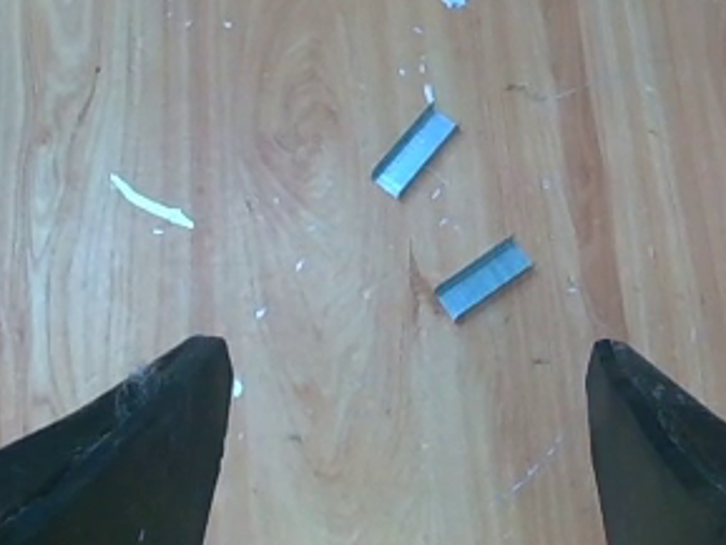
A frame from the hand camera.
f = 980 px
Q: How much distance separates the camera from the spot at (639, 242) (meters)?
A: The spot at (639, 242) sits about 0.347 m away.
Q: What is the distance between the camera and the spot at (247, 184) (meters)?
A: Estimated at 0.350 m.
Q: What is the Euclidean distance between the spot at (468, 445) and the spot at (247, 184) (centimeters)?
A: I'd say 11.9 cm.
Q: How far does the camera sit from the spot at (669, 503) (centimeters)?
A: The depth is 9.7 cm.
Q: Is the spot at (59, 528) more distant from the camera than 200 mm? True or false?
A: false
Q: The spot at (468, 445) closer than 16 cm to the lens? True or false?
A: false
